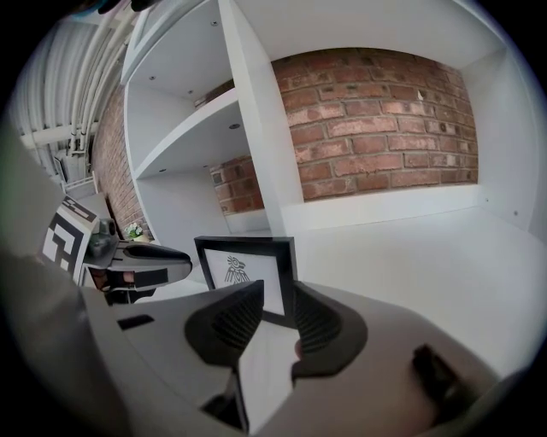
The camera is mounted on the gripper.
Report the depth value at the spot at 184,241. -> Approx. 0.268 meters.
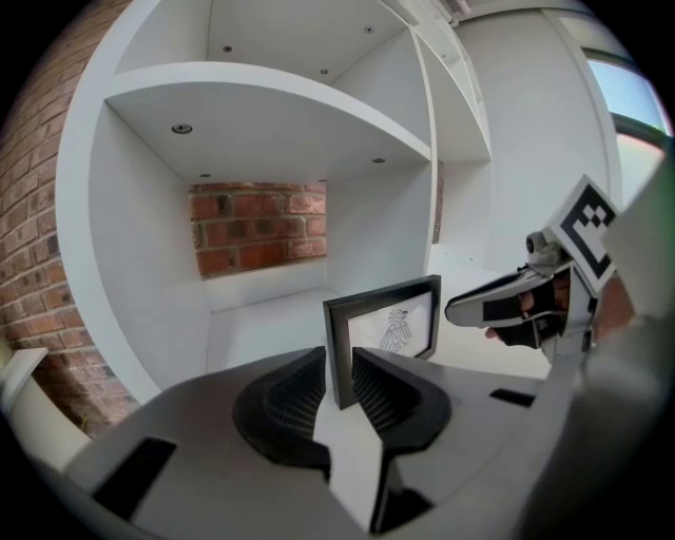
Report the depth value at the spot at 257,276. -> Approx. 0.291 meters.
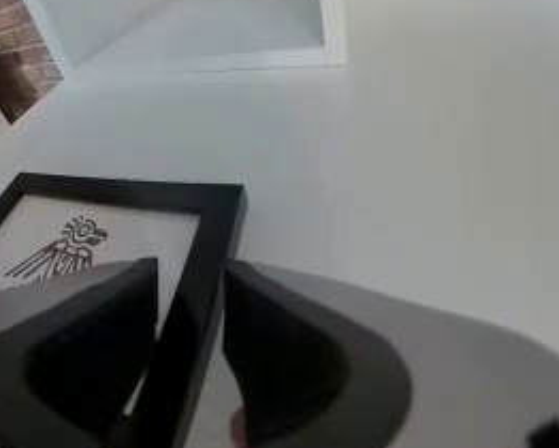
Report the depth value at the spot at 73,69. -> Approx. 0.257 meters.
